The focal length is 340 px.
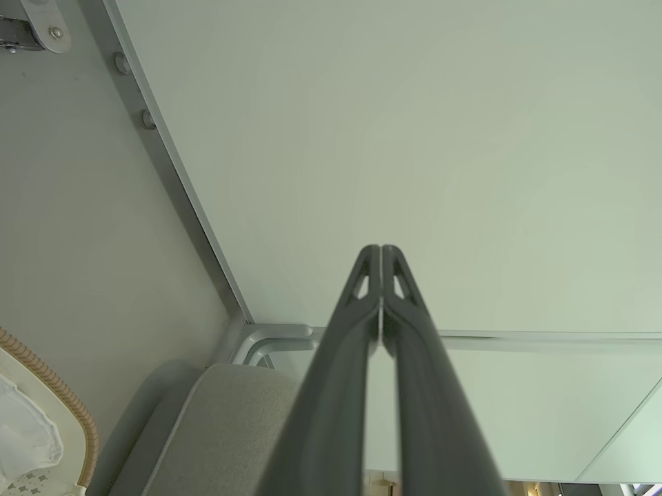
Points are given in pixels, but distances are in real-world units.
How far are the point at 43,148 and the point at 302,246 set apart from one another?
43.8cm

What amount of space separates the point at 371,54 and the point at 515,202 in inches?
13.81

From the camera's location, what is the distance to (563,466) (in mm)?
1224

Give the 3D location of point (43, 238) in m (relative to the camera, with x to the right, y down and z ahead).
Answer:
(-0.399, -0.014, 0.497)

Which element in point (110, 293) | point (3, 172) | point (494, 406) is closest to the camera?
point (3, 172)

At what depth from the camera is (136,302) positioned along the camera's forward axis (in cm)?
66.1

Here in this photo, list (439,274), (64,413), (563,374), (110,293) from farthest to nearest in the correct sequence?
(563,374) → (439,274) → (110,293) → (64,413)

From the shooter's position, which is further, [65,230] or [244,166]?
[244,166]

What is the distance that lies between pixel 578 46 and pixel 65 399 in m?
0.750

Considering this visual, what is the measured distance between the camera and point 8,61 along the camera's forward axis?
17.32 inches

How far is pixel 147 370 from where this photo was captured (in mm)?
686

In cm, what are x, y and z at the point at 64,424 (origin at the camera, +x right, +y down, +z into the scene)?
(-29.8, 19.9, 40.0)

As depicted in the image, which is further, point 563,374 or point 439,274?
point 563,374

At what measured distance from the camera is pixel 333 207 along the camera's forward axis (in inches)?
25.62

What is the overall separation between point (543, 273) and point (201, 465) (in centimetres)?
71.1

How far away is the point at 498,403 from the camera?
99.9 centimetres

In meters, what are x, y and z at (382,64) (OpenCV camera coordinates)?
(0.075, -0.269, 0.471)

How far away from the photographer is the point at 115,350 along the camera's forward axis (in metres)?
0.616

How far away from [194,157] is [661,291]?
0.988 meters

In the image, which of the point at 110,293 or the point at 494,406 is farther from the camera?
the point at 494,406

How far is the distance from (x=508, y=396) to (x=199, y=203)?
1002 mm

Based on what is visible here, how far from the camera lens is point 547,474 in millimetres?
1266

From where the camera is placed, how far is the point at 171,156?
648 millimetres
